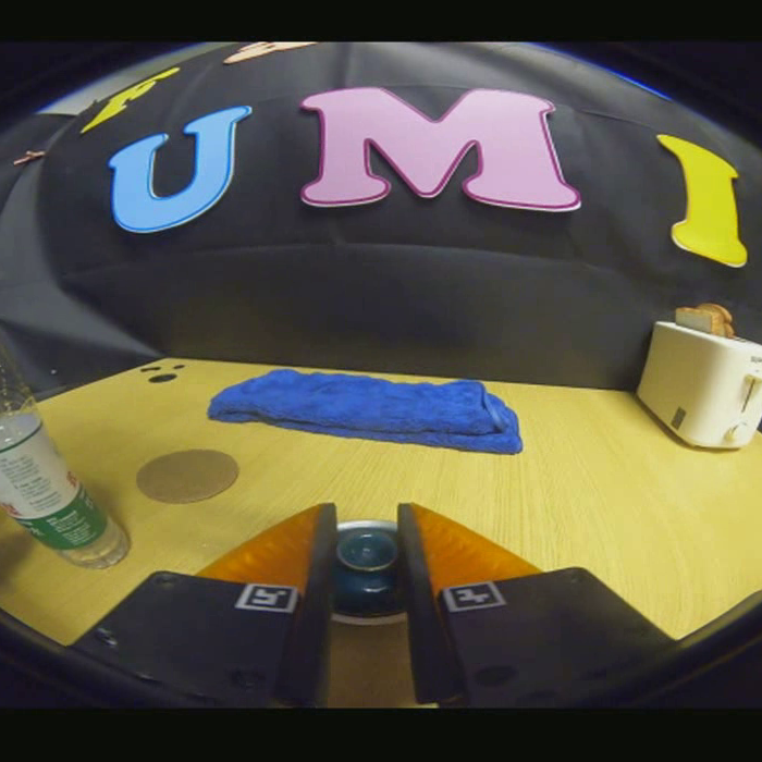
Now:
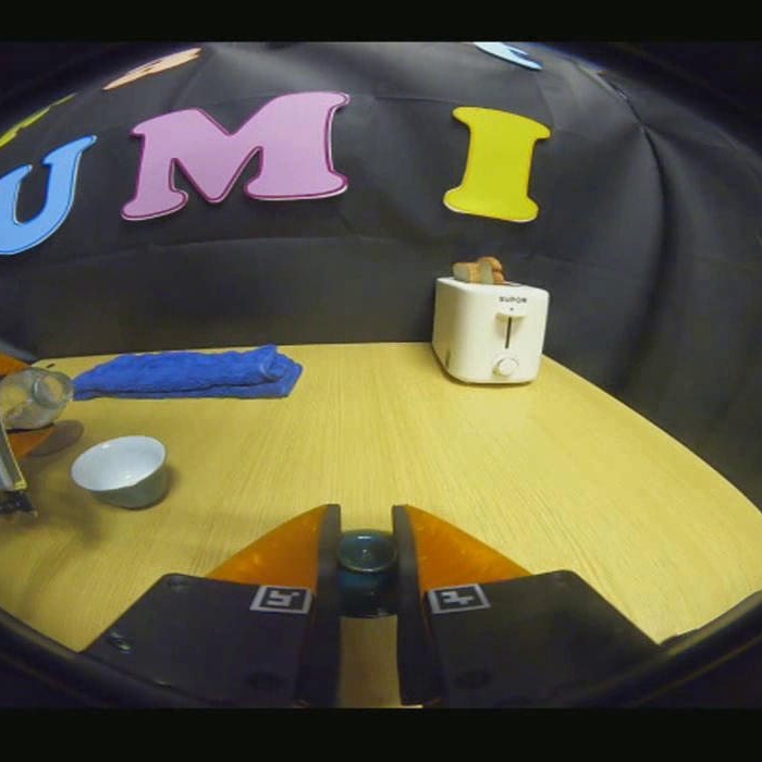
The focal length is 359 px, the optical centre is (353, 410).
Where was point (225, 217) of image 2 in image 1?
[435, 217]
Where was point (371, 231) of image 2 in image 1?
[599, 259]
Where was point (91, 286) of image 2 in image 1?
[248, 281]
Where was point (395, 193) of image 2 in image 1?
[623, 218]
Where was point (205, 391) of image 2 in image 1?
[417, 432]
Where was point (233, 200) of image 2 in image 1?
[448, 199]
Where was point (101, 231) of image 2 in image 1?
[270, 216]
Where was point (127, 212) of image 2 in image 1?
[310, 196]
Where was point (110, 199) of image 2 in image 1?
[283, 179]
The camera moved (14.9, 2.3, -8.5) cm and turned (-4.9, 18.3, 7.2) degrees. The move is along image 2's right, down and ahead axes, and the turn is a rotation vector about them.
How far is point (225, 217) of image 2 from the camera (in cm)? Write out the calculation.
In image 1: (435, 217)
Lens distortion: too large to triangulate
Depth by eye ≈ 48.1 cm
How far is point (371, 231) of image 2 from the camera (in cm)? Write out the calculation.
In image 1: (599, 259)
Lens distortion: too large to triangulate
Depth by eye ≈ 52.0 cm
